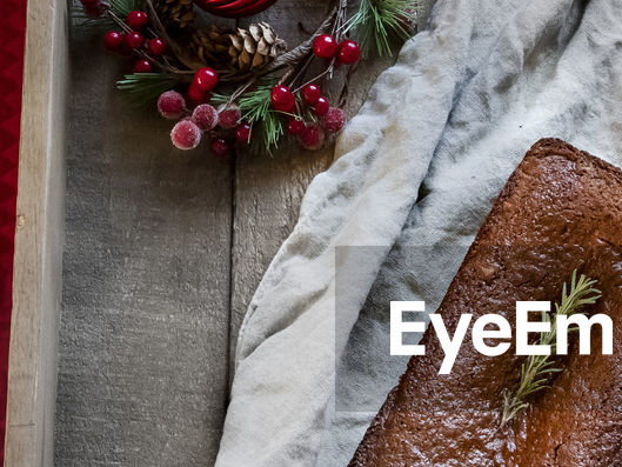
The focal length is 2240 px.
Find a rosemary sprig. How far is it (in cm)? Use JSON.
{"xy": [548, 339], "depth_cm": 106.2}
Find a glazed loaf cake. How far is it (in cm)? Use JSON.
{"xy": [583, 412], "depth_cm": 105.4}
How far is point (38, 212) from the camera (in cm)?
105.7
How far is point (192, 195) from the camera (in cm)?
111.0
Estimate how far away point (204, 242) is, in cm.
110.4
